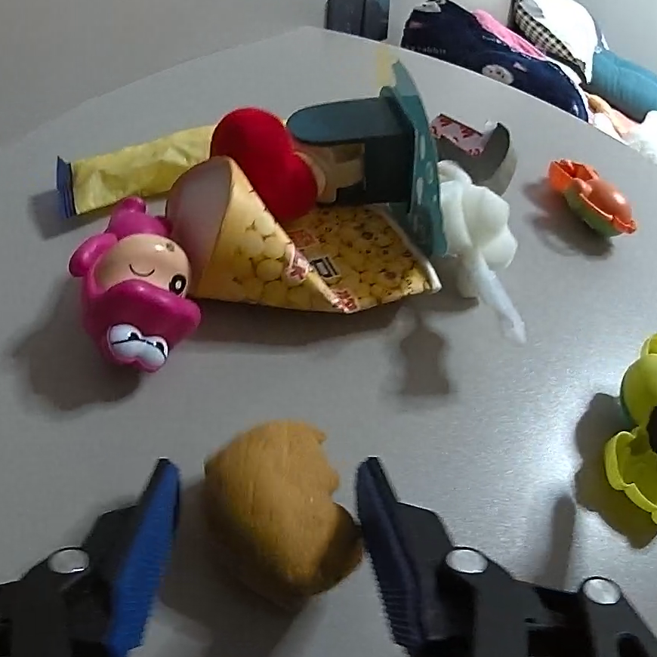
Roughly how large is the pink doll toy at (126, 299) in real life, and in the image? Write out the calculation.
Real size ≈ 4.0 cm
Edges: (91, 338), (178, 244)
Size in the image = sqrt((178 - 91)^2 + (338 - 244)^2) = 128 px
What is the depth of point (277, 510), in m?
0.100
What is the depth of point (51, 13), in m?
0.221
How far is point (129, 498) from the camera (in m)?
0.127
